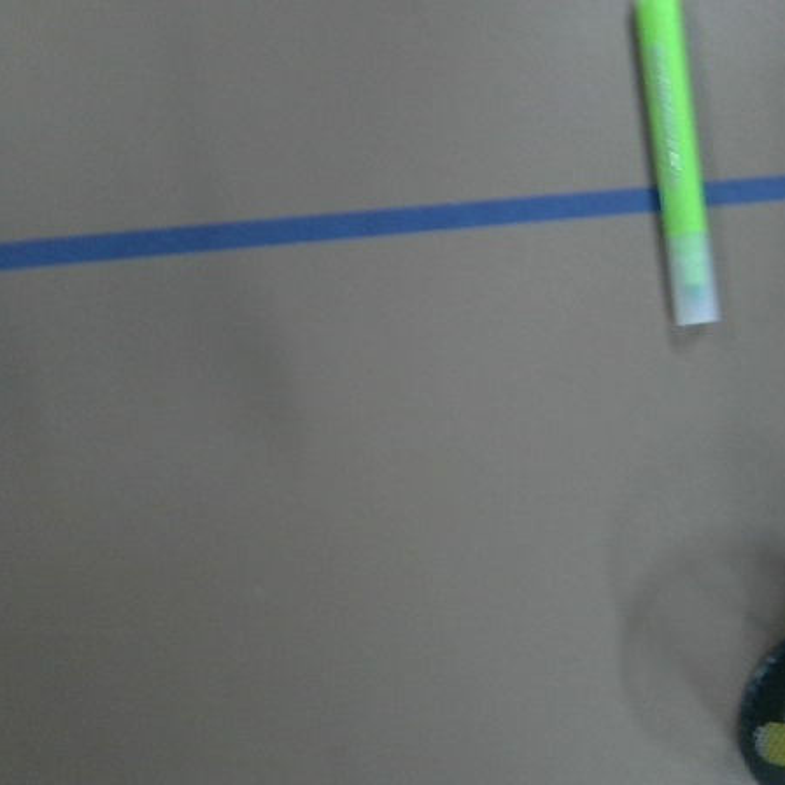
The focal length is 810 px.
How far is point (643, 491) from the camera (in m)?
0.329
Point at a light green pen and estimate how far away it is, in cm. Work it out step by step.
Location: (682, 158)
Edge pixels: (654, 164), (697, 158)
Span in pixels = sqrt((697 - 654)**2 + (164 - 158)**2) = 43 px
Real span ~ 1.6 cm
Depth = focal length * real span / span in pixels = 810 * 1.6 / 43 = 30.1 cm
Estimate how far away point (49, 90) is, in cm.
29.5
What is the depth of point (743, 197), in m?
0.327
